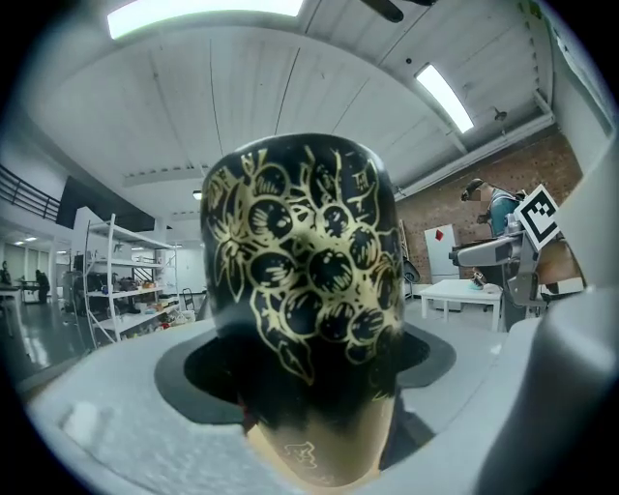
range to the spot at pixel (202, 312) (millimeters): 413
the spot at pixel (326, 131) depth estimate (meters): 1.592
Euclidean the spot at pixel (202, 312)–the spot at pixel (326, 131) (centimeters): 213.4
